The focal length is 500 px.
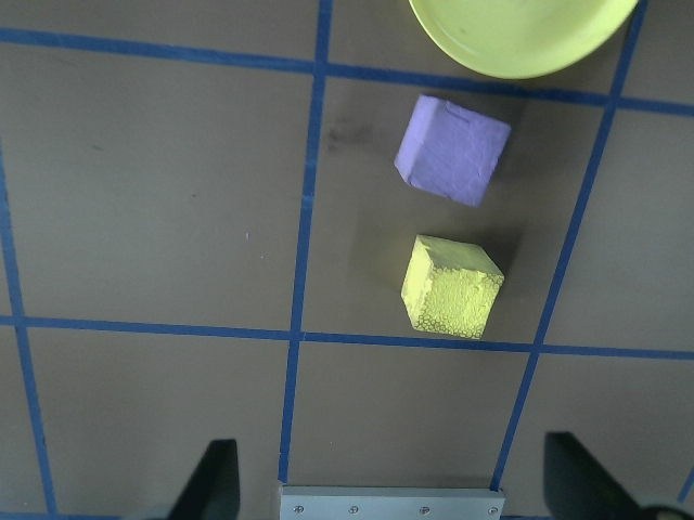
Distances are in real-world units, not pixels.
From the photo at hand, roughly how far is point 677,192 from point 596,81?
0.13m

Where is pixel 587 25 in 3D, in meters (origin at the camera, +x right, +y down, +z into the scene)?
(0.175, -0.174, 0.371)

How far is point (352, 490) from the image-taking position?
1.845ft

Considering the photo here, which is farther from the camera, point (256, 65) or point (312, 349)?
point (312, 349)

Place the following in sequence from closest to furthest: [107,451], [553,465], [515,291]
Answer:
[553,465]
[515,291]
[107,451]

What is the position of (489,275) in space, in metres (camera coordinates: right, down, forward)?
(0.108, 0.013, 0.392)

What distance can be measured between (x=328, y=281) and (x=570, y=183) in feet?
0.75

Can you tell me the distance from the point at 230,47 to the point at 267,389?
0.31 metres

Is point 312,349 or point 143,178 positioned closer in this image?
point 143,178

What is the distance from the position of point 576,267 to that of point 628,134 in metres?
0.12

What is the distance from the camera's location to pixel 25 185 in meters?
0.40

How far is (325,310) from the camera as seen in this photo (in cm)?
46.7

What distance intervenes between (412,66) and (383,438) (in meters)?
0.37

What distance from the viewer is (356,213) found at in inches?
16.98

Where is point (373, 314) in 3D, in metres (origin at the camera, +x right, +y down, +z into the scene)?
(0.021, 0.052, 0.473)

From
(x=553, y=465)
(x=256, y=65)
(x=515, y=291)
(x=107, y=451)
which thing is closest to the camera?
(x=553, y=465)

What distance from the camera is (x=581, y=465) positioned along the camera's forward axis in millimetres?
124

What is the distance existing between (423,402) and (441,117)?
0.991 ft

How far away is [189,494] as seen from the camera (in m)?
0.12

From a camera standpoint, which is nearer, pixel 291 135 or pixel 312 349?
pixel 291 135

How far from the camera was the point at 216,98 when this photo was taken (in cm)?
38.5

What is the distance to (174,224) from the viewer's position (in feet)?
1.39

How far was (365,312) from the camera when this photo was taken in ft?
1.55
